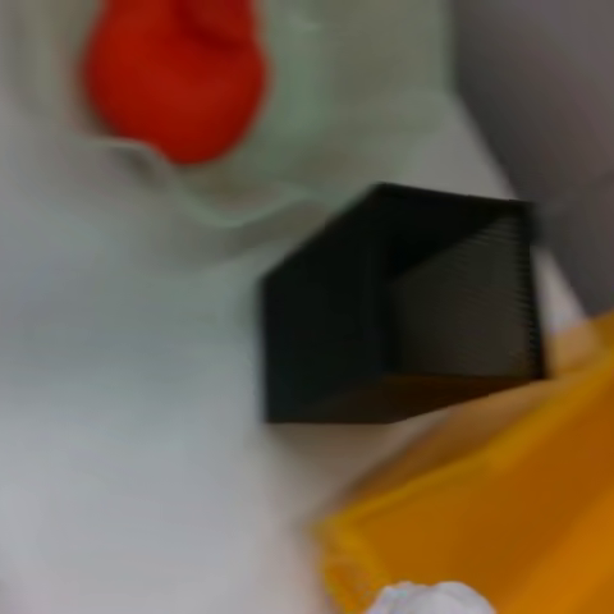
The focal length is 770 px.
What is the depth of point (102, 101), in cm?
34.3
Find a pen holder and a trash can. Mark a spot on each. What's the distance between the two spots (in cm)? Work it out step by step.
Pen holder: at (395, 308), depth ≈ 39.0 cm
Trash can: at (549, 511), depth ≈ 40.2 cm
Difference across the image ≈ 13.1 cm
Depth difference = 40.2 - 39.0 = 1.2 cm
Straight-line distance = √(difference across the image² + depth difference²) = √(13.1² + 1.2²) = 13.2 cm
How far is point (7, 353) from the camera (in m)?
0.32
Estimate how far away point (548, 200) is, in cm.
50.2
